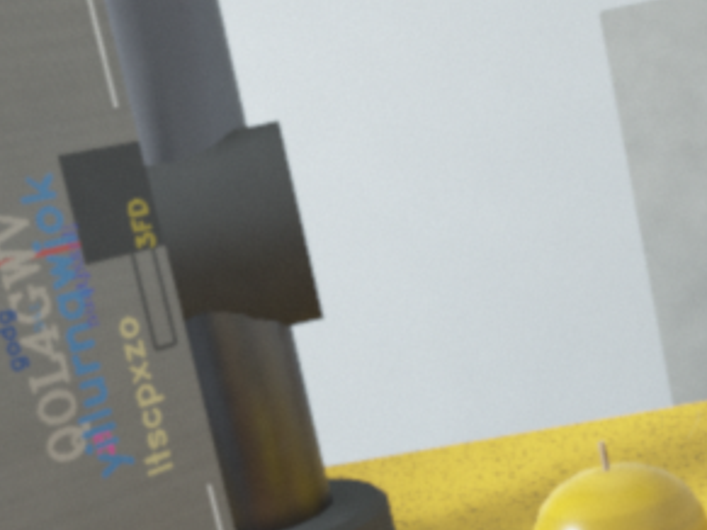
Prompt: Can you tell how much farther the camera is from the spot at pixel column 312, row 353 than from the spot at pixel column 27, row 421? (Unit: centimetres) Answer in JSON.
Response: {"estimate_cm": 218.5}

Prompt: Between the spot at pixel column 159, row 455 and the spot at pixel column 662, row 526, how far is it? (Unit: centimetres) Answer in JSON.
Response: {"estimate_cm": 17.6}

Prompt: Need to know how much deeper the spot at pixel column 363, row 494 is than the spot at pixel column 662, row 526. (Unit: centimetres) Answer in JSON.
Response: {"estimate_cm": 17.1}

Prompt: Is the spot at pixel column 273, row 387 more remote from the camera than the spot at pixel column 25, row 234? Answer in JSON.
Response: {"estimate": true}

Prompt: What's the z-distance of the spot at pixel column 159, row 455 from the camera? (Unit: centimetres) Answer in JSON.
Response: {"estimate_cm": 37.3}

Prompt: how far is it the spot at pixel column 312, row 353 to the spot at pixel column 27, row 421
(Unit: centimetres) Answer in JSON.
Response: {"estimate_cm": 218.8}

